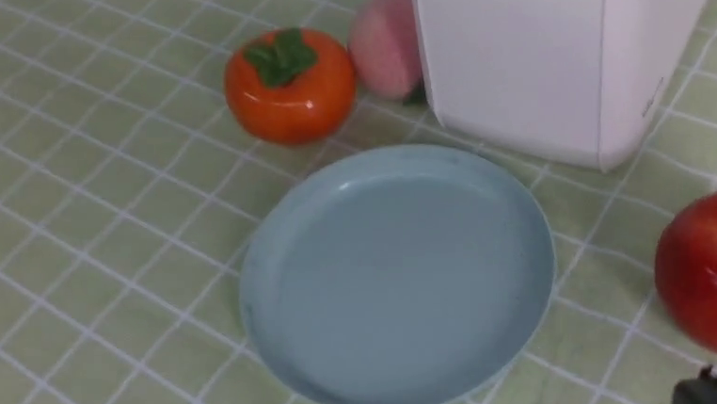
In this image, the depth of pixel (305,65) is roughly 56.3 cm.
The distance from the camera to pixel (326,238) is 53.8 cm.
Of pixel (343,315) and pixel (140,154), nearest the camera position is pixel (343,315).
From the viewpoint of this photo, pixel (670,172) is 51.9 cm away.
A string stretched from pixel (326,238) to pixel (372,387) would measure 10.8 cm.
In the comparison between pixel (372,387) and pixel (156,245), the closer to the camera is pixel (372,387).
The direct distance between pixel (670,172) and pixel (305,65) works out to 24.1 cm.
